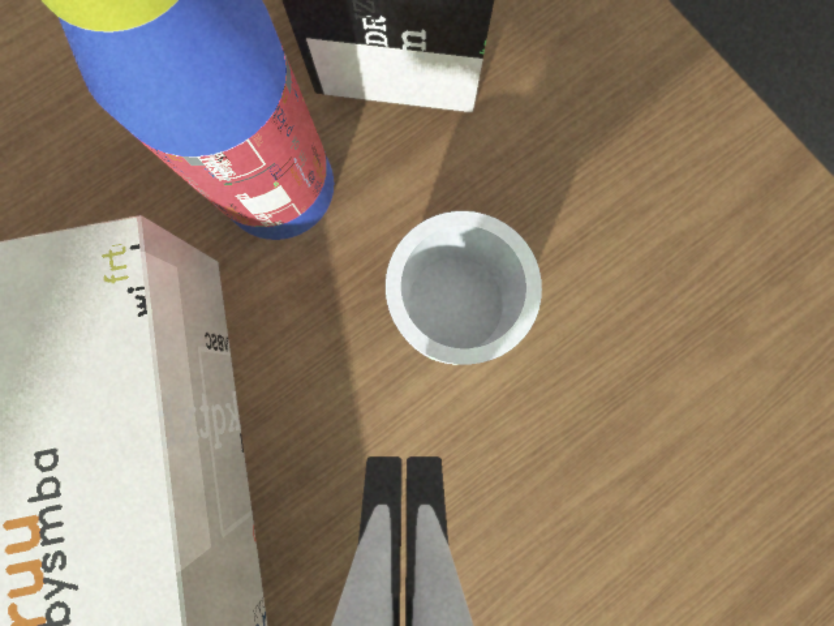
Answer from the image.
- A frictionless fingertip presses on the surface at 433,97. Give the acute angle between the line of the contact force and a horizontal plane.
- approximately 0°
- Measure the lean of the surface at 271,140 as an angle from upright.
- approximately 0°
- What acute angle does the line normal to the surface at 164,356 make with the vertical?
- approximately 90°
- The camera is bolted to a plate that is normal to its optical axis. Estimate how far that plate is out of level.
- approximately 9°
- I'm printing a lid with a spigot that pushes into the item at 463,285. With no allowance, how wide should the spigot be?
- approximately 0.038m
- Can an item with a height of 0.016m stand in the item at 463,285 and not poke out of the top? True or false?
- true
